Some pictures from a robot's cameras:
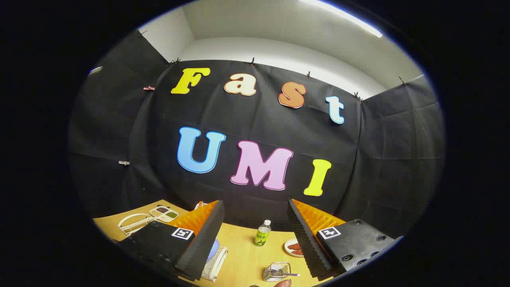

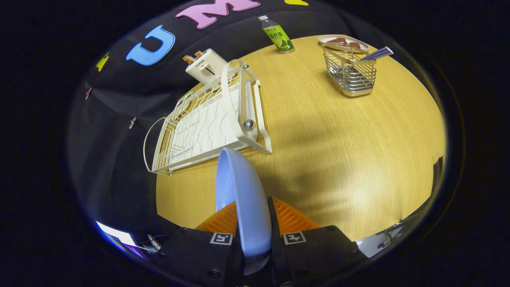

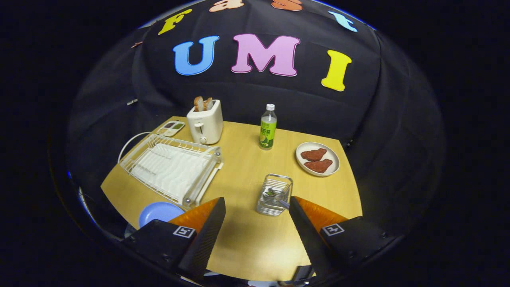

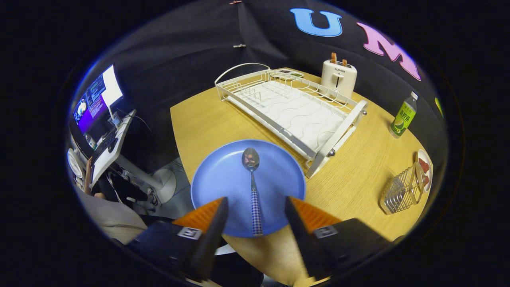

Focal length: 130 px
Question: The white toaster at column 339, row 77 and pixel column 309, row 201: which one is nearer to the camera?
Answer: pixel column 309, row 201

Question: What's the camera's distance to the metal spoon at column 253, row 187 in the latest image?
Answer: 20.7 centimeters

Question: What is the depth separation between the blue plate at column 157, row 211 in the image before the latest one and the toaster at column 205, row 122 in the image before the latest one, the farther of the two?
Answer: 22.1 centimeters

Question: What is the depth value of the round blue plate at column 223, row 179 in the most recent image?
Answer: 22.3 centimeters

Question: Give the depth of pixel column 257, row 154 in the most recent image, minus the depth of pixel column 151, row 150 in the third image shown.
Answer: -24.0 centimeters

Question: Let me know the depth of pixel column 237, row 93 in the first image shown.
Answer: 79.8 centimeters

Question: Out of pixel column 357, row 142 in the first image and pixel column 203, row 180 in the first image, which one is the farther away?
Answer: pixel column 357, row 142 in the first image

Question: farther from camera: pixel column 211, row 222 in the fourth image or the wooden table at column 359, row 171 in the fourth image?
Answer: the wooden table at column 359, row 171 in the fourth image

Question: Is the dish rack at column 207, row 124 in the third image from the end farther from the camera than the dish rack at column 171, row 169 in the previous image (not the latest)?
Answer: no

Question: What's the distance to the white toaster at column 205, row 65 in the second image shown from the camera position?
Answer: 31.1 centimeters

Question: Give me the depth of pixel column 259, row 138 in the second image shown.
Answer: 25.5 centimeters

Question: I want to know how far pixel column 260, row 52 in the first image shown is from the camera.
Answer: 90.3 centimeters

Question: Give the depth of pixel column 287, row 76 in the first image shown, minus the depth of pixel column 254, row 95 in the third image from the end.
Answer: 54.0 centimeters

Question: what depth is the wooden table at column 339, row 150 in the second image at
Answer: 17.8 centimeters

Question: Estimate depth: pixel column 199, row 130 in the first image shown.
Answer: 75.5 centimeters

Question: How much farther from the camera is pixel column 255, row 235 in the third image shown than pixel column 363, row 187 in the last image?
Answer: 8.0 centimeters

